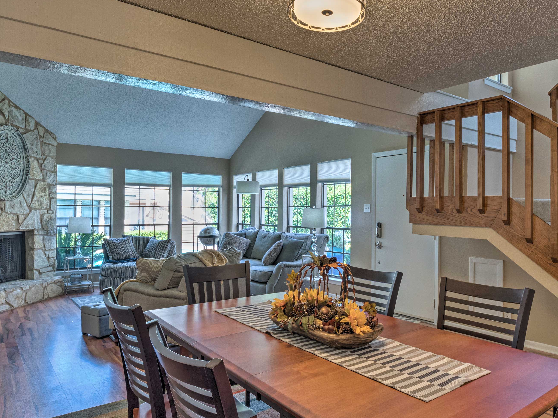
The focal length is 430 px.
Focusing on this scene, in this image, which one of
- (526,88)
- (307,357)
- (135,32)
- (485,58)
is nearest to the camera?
(307,357)

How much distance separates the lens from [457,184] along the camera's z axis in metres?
3.28

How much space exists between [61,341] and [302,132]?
180 inches

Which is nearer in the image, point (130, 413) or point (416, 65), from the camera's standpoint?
point (130, 413)

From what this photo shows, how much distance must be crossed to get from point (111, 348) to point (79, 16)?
2996mm

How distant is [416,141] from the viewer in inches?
152

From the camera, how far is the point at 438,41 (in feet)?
8.88

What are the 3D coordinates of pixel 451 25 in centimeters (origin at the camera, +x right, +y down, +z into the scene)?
(103, -109, 247)

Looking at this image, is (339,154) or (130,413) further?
(339,154)

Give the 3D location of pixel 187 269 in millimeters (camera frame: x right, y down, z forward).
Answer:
(-550, 373, 2646)

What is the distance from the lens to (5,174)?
19.6 feet

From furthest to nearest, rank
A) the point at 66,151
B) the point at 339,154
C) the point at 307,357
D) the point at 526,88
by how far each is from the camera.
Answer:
the point at 66,151 → the point at 339,154 → the point at 526,88 → the point at 307,357

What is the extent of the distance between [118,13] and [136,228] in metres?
6.38

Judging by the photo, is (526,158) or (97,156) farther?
(97,156)

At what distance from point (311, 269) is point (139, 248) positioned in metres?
6.25

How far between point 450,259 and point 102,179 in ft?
20.2

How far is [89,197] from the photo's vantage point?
25.7ft

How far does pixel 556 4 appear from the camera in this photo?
2165 millimetres

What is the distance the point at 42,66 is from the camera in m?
2.31

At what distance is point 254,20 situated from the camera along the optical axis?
8.35 feet

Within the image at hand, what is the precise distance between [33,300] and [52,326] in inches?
59.4

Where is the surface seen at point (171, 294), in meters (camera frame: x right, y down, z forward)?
(-0.95, 0.77, 3.91)

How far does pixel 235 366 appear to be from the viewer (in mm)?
1474
